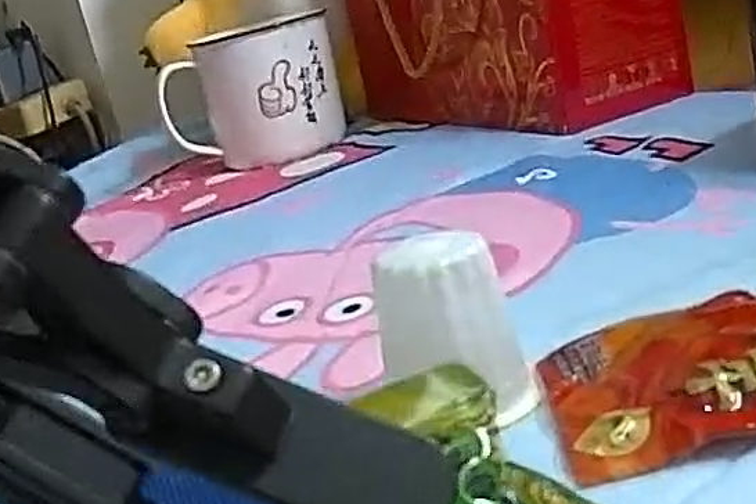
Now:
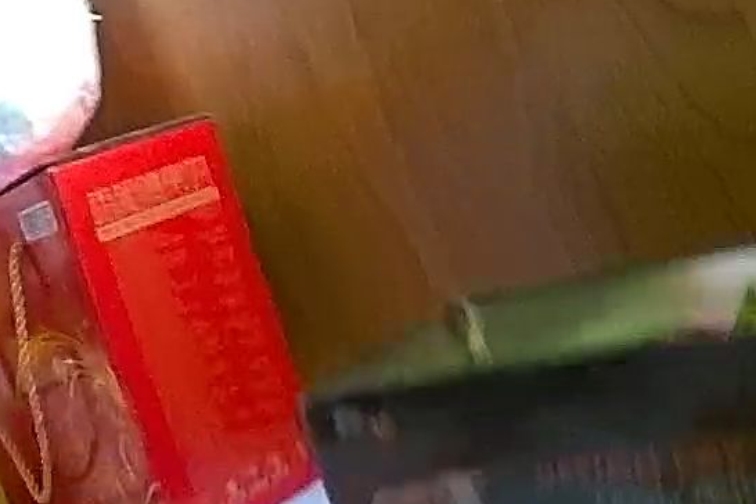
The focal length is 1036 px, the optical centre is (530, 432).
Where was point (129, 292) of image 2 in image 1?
out of view
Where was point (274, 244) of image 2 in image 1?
out of view
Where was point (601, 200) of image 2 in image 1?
out of view
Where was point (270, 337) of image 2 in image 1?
out of view
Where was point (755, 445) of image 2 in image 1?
out of view
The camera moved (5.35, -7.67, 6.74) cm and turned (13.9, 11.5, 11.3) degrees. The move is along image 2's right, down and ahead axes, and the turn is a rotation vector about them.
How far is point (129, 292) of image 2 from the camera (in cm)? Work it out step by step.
Same point in image 1: out of view, so can't triangulate
Depth by eye ≈ 43.5 cm
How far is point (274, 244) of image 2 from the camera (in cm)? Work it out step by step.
Same point in image 1: out of view, so can't triangulate
Depth by eye ≈ 52.5 cm
